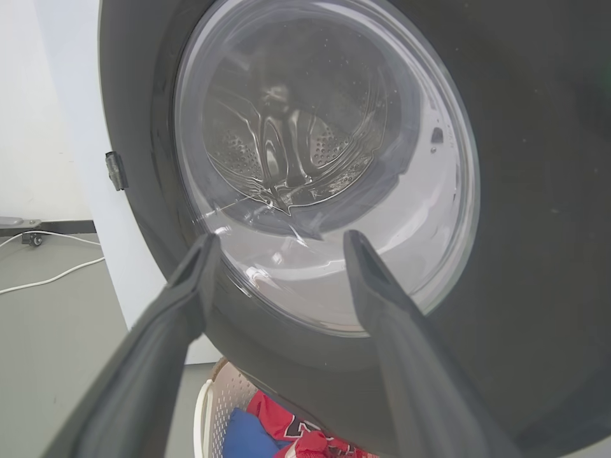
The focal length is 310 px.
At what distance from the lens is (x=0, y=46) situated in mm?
741

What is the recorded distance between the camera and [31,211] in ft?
3.250

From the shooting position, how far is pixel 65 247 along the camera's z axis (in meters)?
0.996

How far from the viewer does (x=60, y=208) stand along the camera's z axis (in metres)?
1.004

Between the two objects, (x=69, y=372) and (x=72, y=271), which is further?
(x=72, y=271)

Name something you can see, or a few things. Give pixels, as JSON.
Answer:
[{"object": "door", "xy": [559, 222]}]

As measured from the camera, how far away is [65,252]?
3.189 ft

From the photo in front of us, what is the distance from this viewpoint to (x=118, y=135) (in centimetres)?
35.4

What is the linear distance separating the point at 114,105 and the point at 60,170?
82.6 cm

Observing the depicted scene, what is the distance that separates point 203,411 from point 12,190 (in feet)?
3.374

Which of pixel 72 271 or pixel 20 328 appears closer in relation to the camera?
pixel 20 328

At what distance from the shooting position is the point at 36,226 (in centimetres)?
99.9

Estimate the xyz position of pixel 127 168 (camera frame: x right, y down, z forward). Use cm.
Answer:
(-22.0, -7.5, 37.5)

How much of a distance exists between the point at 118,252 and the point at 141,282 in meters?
0.064

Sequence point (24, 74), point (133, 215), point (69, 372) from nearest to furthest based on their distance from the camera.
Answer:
point (133, 215) → point (69, 372) → point (24, 74)

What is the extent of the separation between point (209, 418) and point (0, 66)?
3.405 feet

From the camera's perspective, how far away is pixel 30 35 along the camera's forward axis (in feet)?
2.427

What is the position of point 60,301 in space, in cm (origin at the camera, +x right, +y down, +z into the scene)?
(-64.4, 19.1, 79.2)
